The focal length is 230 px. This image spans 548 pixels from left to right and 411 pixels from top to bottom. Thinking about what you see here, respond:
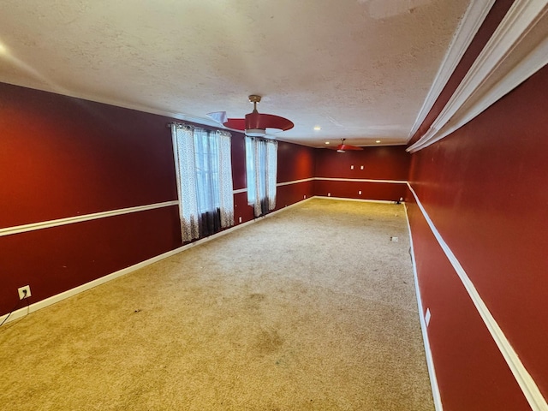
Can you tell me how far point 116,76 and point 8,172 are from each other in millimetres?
1296

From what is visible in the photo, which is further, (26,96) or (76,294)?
(76,294)

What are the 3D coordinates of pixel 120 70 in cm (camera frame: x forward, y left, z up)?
(174, 116, 102)

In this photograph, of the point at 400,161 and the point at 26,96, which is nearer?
the point at 26,96

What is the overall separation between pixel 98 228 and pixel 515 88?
11.4 feet

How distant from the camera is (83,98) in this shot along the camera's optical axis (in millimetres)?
2420

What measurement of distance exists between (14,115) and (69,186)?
0.72 m

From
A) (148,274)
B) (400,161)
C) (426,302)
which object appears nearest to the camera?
(426,302)

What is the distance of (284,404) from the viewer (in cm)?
138

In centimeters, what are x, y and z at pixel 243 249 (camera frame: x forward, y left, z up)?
(383, 50, -73)

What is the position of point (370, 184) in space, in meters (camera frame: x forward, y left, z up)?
(8.34, -3.48, 0.76)

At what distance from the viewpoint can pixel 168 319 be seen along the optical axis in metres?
2.11

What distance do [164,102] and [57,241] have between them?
1852mm

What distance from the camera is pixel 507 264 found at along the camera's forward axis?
702mm

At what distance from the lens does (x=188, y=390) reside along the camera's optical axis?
4.79ft

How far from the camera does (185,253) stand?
3674 millimetres

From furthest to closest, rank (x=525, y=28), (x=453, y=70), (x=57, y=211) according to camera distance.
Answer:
(x=57, y=211) > (x=453, y=70) > (x=525, y=28)

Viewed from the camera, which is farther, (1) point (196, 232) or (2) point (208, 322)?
(1) point (196, 232)

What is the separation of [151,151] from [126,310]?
1.98m

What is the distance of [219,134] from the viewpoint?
4.04 meters

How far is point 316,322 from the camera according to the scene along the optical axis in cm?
211

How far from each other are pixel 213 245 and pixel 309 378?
9.21 feet

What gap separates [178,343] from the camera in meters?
1.83
